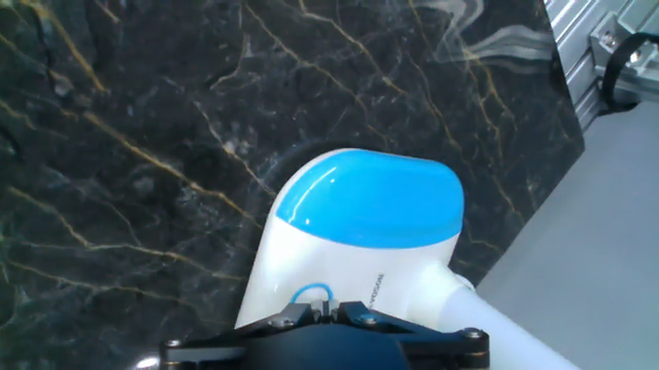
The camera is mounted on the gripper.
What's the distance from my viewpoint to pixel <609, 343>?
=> Around 0.489 metres.
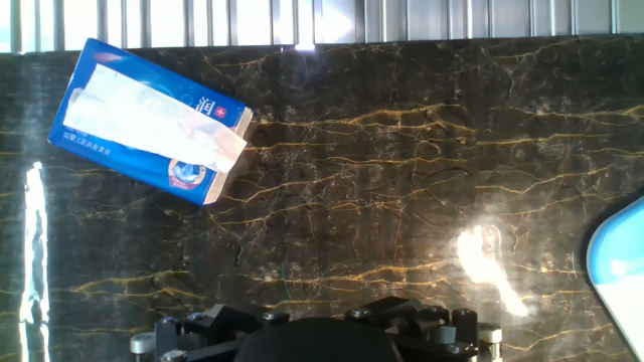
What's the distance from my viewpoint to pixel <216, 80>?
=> Around 0.417 metres.
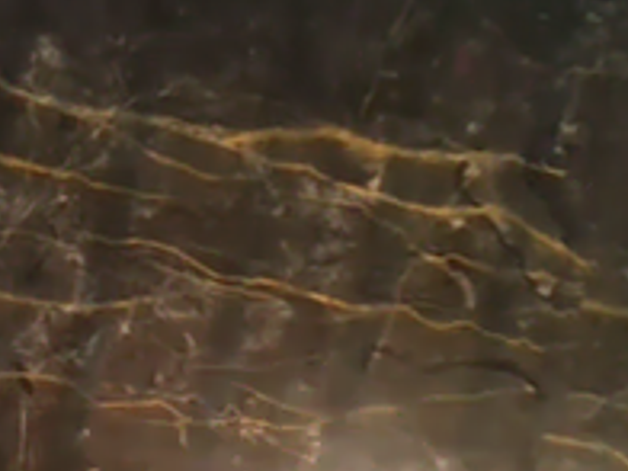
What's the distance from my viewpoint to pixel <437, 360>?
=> Around 0.432 metres.
